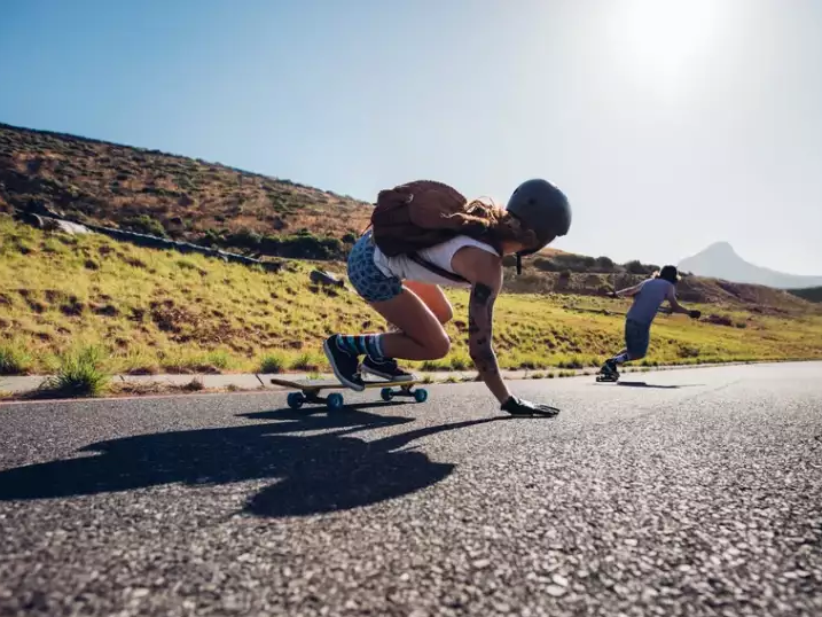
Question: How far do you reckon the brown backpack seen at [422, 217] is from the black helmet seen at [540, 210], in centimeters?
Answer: About 48.1 cm

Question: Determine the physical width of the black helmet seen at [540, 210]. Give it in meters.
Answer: About 0.205 m

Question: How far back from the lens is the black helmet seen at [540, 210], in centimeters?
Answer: About 245.3 cm

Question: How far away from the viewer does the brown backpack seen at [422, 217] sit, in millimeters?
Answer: About 2326 mm

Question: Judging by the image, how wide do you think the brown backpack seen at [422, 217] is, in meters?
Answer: About 0.331 m

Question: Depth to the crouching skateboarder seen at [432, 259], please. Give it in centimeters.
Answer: About 242.0 cm

